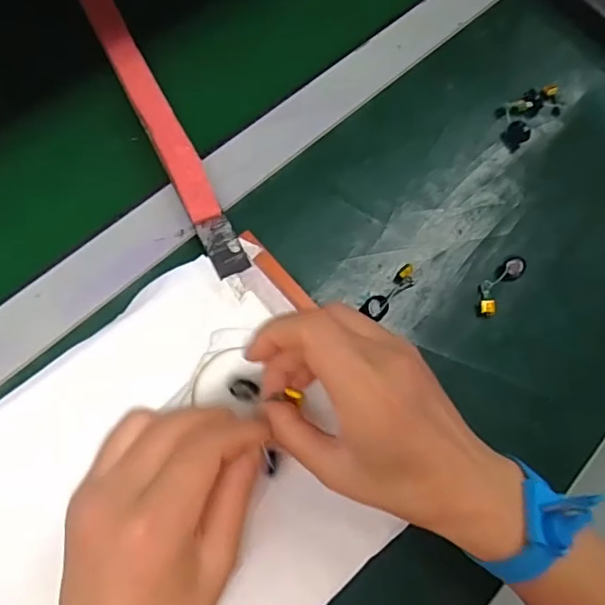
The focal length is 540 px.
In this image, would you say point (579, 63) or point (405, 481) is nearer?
point (405, 481)

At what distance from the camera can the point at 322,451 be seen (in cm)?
26.1

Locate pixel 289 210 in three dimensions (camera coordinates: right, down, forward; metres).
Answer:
(-0.009, -0.068, 0.396)

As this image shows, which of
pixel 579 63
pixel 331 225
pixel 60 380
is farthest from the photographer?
pixel 579 63

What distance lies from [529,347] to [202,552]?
10.40 inches

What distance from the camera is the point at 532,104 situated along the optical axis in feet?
1.43

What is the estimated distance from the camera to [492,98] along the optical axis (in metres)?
0.45

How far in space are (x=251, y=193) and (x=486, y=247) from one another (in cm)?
17.6

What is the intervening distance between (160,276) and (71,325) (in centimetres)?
6.3

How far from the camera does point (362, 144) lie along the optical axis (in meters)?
0.42

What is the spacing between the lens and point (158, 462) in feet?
0.76

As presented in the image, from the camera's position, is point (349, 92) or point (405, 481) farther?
point (349, 92)

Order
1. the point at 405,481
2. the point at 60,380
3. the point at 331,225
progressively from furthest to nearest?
the point at 331,225
the point at 60,380
the point at 405,481

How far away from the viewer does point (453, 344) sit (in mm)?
377

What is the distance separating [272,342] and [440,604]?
0.20 metres

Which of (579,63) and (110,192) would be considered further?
(579,63)

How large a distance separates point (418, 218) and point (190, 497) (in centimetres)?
26.0

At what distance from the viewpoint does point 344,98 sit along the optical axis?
1.394ft

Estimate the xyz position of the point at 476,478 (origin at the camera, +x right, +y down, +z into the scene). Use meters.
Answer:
(0.082, 0.083, 0.255)

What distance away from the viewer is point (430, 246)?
0.39m

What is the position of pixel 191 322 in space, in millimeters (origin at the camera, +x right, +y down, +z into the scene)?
(-71, 13, 344)

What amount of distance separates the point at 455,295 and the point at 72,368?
0.26 m

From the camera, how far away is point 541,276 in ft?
1.30
